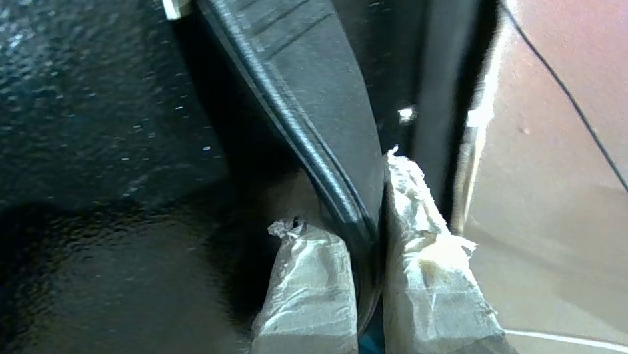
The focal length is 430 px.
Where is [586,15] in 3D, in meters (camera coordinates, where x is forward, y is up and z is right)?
(0.340, 0.128, 0.217)

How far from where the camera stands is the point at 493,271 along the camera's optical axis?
1.854ft

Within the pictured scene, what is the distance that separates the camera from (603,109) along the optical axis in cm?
36.6

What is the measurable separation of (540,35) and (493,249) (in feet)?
0.912

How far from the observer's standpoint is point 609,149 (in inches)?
14.90

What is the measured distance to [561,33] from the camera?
36.0 centimetres

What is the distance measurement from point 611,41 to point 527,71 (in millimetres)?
72

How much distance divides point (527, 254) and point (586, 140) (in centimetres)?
17.4

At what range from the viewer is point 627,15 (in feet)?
1.051

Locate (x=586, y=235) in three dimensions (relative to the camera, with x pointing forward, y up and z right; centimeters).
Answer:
(43.8, -6.1, 28.5)

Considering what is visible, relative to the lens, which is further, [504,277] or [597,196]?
[504,277]

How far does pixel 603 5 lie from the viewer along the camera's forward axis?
1.077 ft

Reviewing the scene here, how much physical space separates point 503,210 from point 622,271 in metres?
0.132

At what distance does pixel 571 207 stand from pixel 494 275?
16.9 cm

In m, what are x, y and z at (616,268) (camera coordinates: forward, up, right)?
(0.432, -0.095, 0.315)

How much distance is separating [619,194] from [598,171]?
28 mm

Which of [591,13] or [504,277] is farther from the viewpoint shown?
[504,277]

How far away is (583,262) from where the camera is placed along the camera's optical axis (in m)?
0.457

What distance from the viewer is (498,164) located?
47.3 centimetres

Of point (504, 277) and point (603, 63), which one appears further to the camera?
point (504, 277)

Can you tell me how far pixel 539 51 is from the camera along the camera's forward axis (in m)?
0.380
